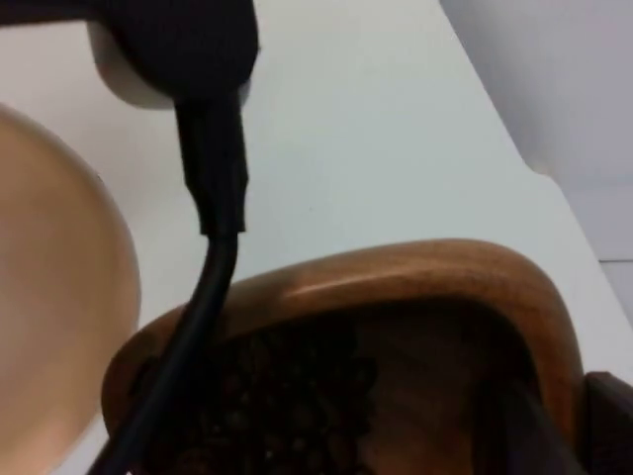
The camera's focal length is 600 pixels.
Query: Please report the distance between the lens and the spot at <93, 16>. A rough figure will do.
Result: 89 mm
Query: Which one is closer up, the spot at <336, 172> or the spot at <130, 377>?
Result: the spot at <130, 377>
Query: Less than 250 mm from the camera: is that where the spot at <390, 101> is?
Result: no
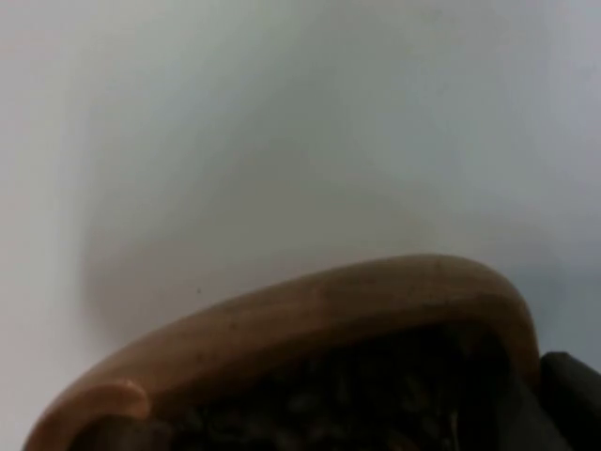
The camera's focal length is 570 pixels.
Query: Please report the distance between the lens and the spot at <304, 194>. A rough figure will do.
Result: 127 mm
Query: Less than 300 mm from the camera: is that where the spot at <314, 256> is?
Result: yes
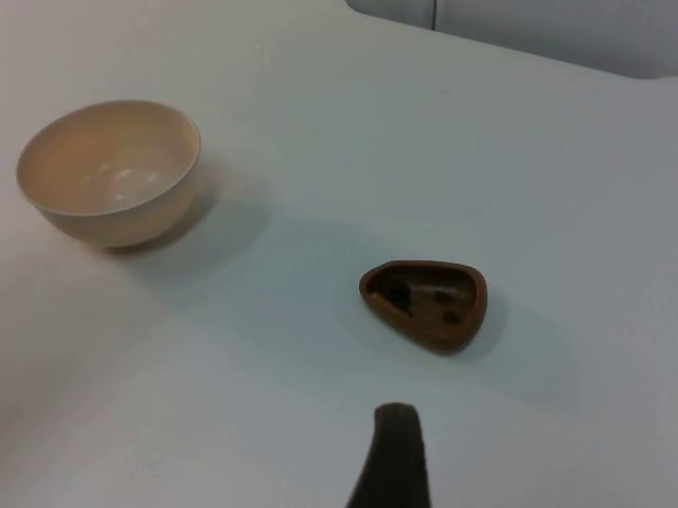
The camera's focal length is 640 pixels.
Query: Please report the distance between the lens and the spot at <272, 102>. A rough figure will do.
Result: 682 mm
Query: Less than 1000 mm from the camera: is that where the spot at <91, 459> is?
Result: yes
